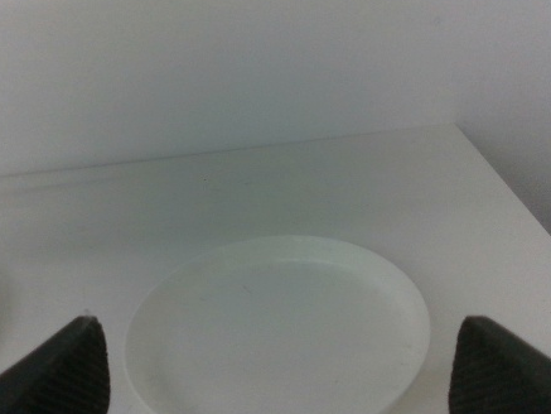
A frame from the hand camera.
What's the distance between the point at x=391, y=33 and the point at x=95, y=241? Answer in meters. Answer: Straight line: 0.356m.
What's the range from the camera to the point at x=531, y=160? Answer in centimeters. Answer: Maybe 66.9cm.
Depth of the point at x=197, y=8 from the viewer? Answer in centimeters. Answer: Estimated at 56.6cm.
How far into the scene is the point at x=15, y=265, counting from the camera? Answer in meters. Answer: Depth: 0.473m.
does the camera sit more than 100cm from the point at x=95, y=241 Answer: Nope.
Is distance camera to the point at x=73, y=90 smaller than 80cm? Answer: Yep.
